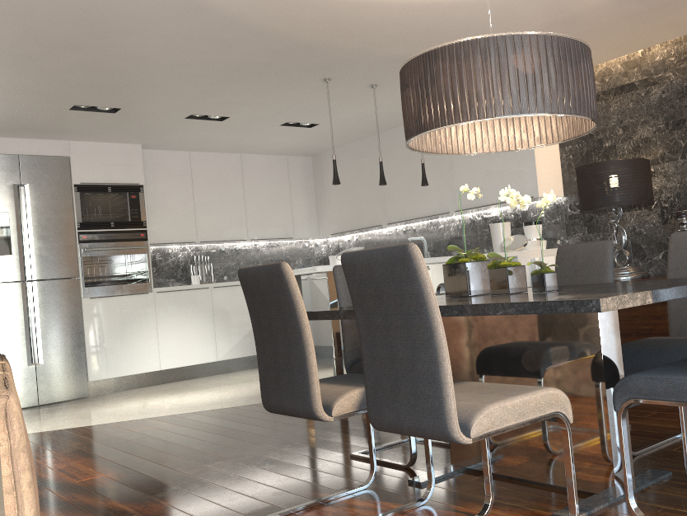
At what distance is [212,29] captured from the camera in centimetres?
462

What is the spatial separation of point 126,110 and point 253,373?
2.98m

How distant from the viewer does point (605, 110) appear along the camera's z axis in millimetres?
6015

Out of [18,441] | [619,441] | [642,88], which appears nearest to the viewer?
[18,441]

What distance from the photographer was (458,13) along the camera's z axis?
4528 mm

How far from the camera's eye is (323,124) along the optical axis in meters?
7.53

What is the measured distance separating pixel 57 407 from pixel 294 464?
13.1ft

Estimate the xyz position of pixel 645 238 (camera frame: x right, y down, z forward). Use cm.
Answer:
(250, -16, 576)

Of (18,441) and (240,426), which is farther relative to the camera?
(240,426)

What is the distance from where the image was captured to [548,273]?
109 inches

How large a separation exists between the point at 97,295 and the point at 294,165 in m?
2.86

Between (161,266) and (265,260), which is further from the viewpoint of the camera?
(265,260)

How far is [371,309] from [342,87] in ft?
14.0

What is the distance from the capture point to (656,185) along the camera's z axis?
5.64 m

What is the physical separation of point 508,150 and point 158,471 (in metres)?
2.41

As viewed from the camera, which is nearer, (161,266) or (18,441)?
(18,441)

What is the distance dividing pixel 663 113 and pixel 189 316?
5.19 meters

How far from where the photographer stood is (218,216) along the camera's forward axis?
8.59m

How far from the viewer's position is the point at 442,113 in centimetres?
267

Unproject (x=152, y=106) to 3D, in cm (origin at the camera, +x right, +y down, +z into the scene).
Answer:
(-158, -128, 641)

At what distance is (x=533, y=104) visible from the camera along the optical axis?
8.39 ft

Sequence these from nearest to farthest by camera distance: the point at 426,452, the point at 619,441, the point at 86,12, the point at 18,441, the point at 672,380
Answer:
the point at 672,380 < the point at 18,441 < the point at 619,441 < the point at 426,452 < the point at 86,12

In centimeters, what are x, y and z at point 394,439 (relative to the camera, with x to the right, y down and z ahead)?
(27, 98, 394)
